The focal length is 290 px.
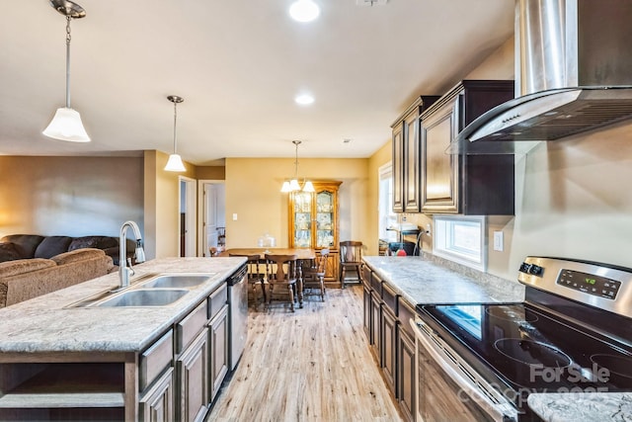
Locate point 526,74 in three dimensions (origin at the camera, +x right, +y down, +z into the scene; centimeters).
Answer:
(87, -56, 122)

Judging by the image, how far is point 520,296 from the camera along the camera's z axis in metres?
1.64

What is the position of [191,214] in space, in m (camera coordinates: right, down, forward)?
(-2.85, 0.09, 6.73)

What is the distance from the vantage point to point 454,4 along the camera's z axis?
1.52 metres

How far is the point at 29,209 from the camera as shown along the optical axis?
230 inches

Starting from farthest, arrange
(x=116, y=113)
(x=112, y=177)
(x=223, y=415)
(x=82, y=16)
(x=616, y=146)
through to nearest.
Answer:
1. (x=112, y=177)
2. (x=116, y=113)
3. (x=223, y=415)
4. (x=82, y=16)
5. (x=616, y=146)

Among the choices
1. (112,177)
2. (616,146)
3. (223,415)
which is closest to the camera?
(616,146)

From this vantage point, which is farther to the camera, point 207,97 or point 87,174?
point 87,174

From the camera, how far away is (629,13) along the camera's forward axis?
980 millimetres

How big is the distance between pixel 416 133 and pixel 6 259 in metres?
6.98

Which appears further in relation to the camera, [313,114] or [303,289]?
[303,289]

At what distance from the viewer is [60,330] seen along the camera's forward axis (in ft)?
3.81

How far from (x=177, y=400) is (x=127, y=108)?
9.33 ft

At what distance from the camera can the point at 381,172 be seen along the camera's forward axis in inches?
194

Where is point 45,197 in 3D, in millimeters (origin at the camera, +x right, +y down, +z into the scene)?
(-5368, -275, 5863)

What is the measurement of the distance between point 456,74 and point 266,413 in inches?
112

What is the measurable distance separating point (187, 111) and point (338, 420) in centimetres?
312

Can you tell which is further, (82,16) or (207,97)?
(207,97)

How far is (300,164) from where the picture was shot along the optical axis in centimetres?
582

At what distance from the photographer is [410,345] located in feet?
5.51

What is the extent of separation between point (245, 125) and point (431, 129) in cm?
231

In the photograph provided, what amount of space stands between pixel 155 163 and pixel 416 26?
16.0 ft

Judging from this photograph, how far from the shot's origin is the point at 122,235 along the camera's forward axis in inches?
72.5
